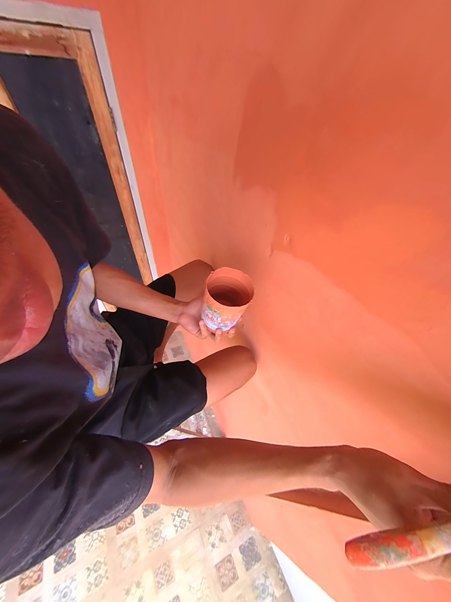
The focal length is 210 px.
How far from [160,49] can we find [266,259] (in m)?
0.935

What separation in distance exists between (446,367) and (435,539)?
15.6 cm

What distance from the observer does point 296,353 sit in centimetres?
47.6

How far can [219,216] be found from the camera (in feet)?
2.115

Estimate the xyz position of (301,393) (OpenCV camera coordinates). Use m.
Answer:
(0.179, 0.217, 0.489)

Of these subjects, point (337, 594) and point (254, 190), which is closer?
point (254, 190)

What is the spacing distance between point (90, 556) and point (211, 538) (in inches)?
27.47

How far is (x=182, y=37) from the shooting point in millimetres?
708

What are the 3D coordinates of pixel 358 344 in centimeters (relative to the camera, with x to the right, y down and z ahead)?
(20.6, 6.8, 32.3)

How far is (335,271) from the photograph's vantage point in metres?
0.319

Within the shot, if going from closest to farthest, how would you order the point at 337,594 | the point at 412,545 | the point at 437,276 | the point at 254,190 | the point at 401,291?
the point at 412,545 < the point at 437,276 < the point at 401,291 < the point at 254,190 < the point at 337,594

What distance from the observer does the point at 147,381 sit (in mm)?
491

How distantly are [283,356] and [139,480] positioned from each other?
0.377 m

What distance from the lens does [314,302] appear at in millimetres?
373

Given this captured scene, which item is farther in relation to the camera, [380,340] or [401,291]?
[380,340]

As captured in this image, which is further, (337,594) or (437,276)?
(337,594)

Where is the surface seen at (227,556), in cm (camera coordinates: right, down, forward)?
(1.0, 153.1, 124.6)

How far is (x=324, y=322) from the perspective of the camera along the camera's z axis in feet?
1.213

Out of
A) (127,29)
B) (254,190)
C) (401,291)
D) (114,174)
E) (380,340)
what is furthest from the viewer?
(114,174)

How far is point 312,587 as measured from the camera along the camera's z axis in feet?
3.959

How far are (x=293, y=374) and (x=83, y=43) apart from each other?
4.260 feet

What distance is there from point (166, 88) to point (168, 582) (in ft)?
8.154

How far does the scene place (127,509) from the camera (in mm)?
235
